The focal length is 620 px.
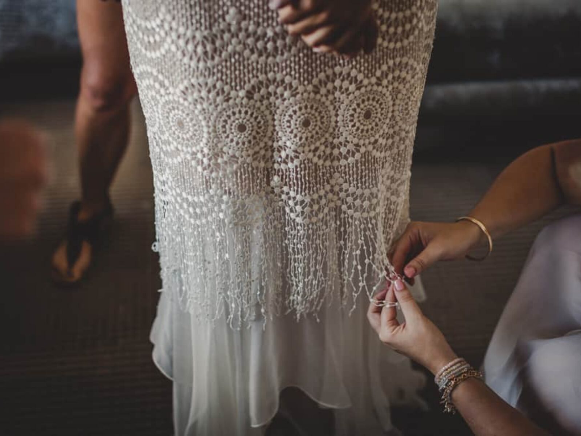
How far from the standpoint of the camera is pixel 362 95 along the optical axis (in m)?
0.67

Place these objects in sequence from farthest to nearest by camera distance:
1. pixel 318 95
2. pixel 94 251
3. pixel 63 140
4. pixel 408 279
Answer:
pixel 63 140 > pixel 94 251 > pixel 408 279 > pixel 318 95

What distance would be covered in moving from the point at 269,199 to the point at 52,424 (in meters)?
0.67

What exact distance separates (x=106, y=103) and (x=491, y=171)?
1.04 metres

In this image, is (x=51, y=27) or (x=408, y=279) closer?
(x=408, y=279)

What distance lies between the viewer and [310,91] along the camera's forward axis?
2.13 feet

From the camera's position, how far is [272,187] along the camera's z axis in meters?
0.72

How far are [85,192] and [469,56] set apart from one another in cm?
102

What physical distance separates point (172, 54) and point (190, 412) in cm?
60

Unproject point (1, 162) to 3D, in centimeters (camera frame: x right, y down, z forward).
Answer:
(-16, -3, 34)

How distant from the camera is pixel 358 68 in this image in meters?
0.65

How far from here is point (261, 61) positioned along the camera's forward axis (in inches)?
24.6

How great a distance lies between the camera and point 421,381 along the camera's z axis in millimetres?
1162

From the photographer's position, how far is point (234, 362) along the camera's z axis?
939mm

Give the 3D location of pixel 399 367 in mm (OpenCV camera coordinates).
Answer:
(194, 266, 1099)

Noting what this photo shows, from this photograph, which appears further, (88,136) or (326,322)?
(88,136)

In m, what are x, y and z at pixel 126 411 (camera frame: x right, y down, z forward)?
(-0.30, 0.35, 1.12)

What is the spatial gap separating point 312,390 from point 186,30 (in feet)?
2.08

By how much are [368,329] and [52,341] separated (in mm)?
664

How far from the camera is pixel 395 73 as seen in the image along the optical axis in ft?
2.21

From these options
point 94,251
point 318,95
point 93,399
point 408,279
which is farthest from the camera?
point 94,251

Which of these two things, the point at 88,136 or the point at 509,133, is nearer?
the point at 88,136

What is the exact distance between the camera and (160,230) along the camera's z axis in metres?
0.81
